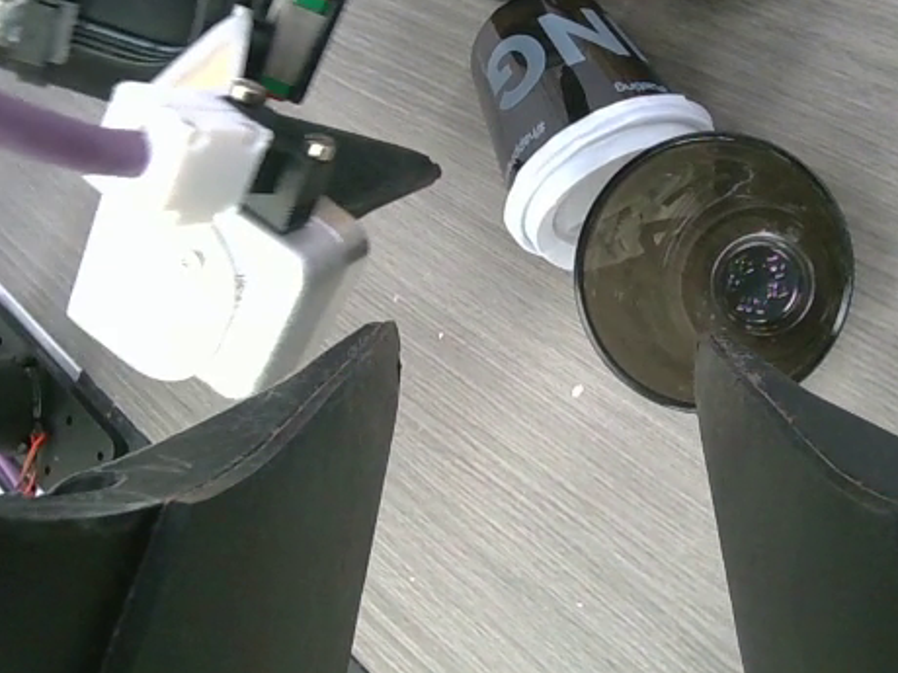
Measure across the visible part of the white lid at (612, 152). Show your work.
Actual size: about 8.0 cm
Edge pixels: (521, 243), (672, 93)
Size in the image = sqrt((672 - 521)^2 + (243 - 93)^2) = 213 px
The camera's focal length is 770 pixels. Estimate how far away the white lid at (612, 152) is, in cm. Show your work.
Distance from the camera = focal length * actual size / size in the image = 770 * 8.0 / 213 = 28.9 cm
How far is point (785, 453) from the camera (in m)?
0.091
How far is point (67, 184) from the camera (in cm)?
54.1
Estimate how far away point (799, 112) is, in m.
0.322
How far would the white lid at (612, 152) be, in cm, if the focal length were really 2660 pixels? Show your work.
Distance from the camera = focal length * actual size / size in the image = 2660 * 8.0 / 213 = 99.9 cm
